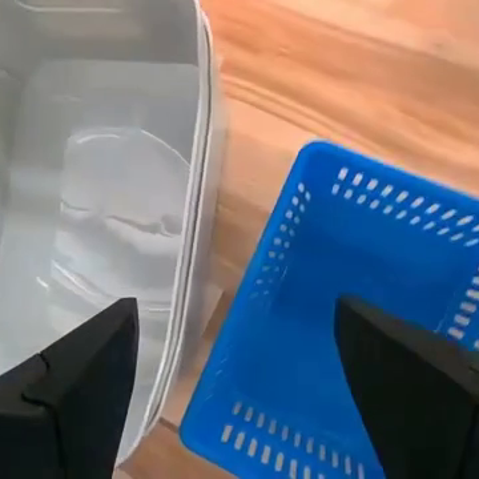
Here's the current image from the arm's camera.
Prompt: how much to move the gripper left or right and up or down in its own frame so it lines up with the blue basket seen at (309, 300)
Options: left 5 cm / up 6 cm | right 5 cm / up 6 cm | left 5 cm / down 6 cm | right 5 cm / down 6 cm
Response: right 5 cm / down 6 cm

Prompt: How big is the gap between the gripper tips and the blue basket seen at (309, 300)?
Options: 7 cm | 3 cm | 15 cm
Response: 15 cm

